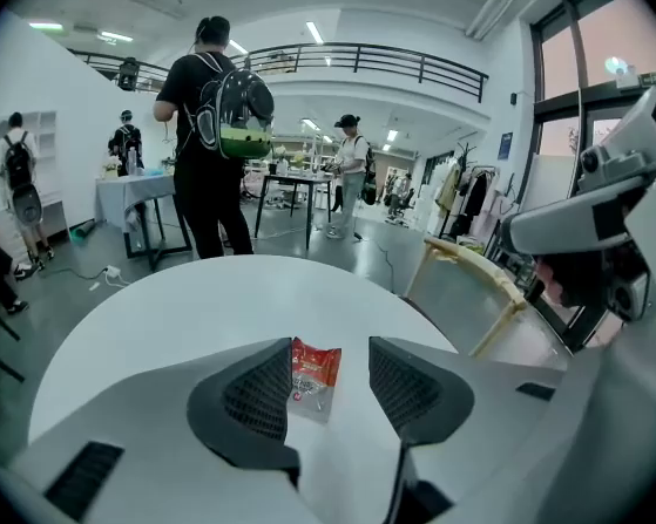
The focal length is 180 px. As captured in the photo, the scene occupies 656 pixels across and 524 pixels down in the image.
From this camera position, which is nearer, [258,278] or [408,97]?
[258,278]

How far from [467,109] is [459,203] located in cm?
202.0

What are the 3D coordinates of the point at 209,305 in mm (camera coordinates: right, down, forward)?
(-192, 73, 259)

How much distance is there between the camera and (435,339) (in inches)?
9.62

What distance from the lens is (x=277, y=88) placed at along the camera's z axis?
9.588ft

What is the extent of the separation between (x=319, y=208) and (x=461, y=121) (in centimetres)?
380.3

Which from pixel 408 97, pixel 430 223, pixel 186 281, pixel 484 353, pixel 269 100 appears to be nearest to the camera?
pixel 186 281

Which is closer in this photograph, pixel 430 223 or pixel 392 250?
pixel 392 250

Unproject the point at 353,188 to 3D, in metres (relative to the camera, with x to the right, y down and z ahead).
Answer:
(0.342, -0.982, 2.223)

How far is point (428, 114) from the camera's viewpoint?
269.4 cm

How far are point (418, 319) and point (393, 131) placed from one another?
5944 mm

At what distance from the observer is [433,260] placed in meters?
0.665

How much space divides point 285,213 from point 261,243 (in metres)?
1.526

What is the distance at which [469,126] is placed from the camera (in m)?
2.453

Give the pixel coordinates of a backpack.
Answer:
(215, 131)

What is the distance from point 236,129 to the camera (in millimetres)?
586

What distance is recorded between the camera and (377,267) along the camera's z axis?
6.687 feet

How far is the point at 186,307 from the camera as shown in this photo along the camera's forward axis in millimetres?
241
